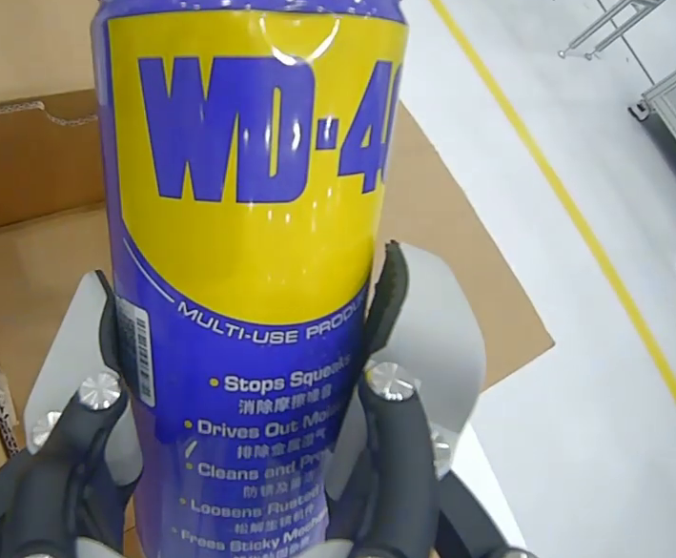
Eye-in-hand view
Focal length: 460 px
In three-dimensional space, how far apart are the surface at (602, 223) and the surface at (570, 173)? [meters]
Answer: roughly 0.26 m
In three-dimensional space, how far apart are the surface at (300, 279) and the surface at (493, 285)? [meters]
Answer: roughly 0.30 m
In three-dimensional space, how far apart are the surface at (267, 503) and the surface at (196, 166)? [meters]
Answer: roughly 0.08 m
